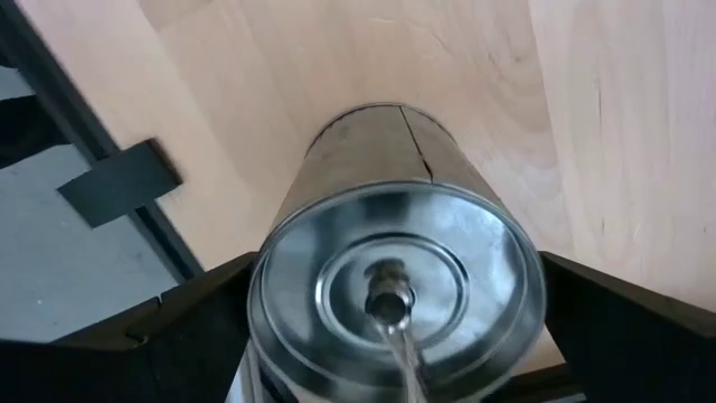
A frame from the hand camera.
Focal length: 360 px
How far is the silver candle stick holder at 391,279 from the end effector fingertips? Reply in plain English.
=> Distance from the claw tips to the silver candle stick holder at 391,279 is estimated at 0.022 meters.
